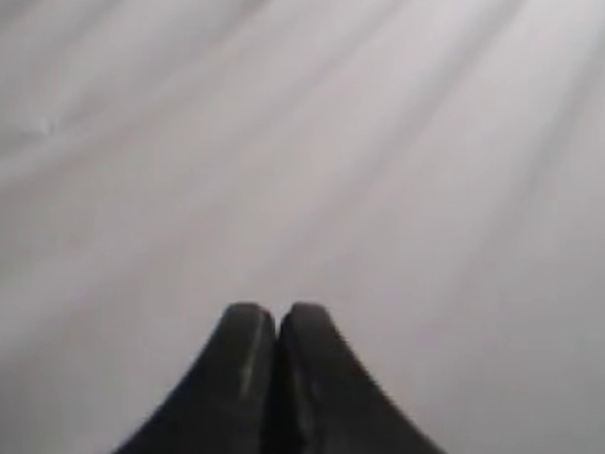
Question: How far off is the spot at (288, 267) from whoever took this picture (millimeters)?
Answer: 864 millimeters

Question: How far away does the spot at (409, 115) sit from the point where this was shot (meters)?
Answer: 0.847 meters

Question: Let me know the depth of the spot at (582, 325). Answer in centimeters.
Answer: 82.3 centimeters

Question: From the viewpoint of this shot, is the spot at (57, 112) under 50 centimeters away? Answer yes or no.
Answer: No

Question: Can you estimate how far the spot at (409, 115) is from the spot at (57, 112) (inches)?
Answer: 13.4 inches

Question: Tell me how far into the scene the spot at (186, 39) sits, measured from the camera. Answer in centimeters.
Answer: 84.8 centimeters

